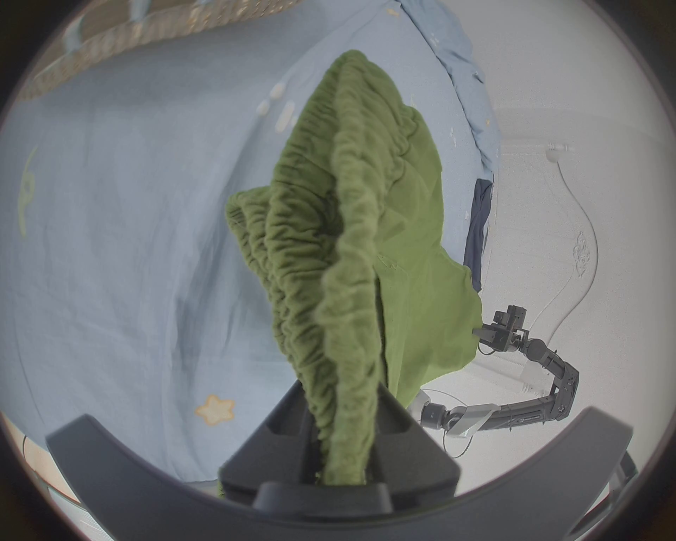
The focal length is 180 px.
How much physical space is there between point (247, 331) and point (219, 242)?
6.7 cm

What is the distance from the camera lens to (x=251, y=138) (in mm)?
95

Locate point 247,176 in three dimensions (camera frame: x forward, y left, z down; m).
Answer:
(0.101, 0.058, -0.060)

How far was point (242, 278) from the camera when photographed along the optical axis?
115mm

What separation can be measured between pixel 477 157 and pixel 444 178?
1.525 feet

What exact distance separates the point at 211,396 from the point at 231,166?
168 mm

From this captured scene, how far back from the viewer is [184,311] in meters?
0.092

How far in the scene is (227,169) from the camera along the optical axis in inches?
3.63

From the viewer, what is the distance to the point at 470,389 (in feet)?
2.303

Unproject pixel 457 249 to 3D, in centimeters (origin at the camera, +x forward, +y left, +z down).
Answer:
(44.6, -33.2, -5.7)

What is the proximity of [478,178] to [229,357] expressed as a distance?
0.863 m

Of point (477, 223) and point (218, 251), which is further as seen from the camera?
point (477, 223)

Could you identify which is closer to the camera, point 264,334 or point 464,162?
point 264,334

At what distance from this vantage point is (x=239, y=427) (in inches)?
5.01

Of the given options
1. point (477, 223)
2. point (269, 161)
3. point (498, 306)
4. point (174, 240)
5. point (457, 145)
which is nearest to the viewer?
point (174, 240)

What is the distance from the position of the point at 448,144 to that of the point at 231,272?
459 millimetres

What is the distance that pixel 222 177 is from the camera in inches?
3.61

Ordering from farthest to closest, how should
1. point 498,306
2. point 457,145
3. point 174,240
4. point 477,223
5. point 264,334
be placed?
point 498,306
point 477,223
point 457,145
point 264,334
point 174,240

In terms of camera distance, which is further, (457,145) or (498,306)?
(498,306)

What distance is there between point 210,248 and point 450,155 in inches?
18.23

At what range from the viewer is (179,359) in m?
0.091

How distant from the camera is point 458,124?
1.164 feet

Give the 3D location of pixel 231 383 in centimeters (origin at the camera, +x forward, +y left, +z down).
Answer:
(11.9, 8.5, 9.1)
